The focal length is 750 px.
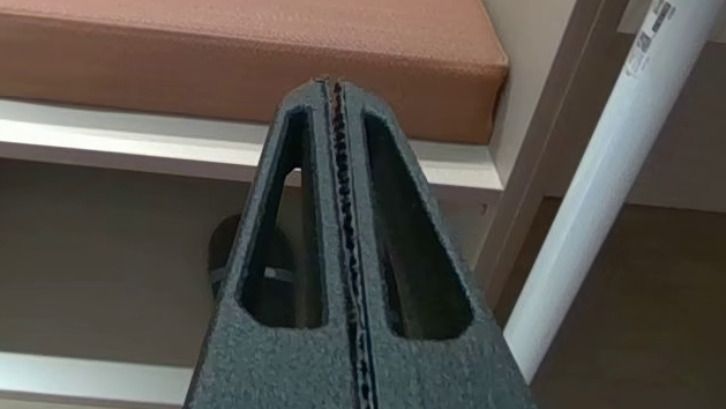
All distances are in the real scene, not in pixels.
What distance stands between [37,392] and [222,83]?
43.0 centimetres

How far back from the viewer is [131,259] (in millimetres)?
928

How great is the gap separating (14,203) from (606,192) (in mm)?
756

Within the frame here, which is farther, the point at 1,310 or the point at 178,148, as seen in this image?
the point at 1,310

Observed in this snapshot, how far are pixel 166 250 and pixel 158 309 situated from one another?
0.303 ft

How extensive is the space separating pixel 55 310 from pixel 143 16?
44.5cm

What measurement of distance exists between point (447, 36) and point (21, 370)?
58.1cm

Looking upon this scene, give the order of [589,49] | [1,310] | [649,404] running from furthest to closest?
[649,404], [1,310], [589,49]

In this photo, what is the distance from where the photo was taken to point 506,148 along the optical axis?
62.8 cm

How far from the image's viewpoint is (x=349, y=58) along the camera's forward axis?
597 mm

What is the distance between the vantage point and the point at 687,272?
47.54 inches

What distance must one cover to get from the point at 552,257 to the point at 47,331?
57.5 cm

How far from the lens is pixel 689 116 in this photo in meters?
1.246

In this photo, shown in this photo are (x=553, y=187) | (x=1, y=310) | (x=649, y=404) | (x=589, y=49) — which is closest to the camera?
(x=589, y=49)

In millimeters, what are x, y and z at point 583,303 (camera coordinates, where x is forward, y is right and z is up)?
(1117, 310, -139)

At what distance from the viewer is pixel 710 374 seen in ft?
3.536

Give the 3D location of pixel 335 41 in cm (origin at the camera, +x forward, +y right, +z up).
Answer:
(59.4, -2.3, 13.2)

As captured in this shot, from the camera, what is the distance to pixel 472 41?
63.1cm

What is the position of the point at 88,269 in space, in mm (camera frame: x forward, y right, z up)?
(903, -346, -84)

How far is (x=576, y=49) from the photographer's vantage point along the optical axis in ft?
1.791

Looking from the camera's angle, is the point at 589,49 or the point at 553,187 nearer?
the point at 589,49

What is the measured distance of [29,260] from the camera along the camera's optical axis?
0.894 metres
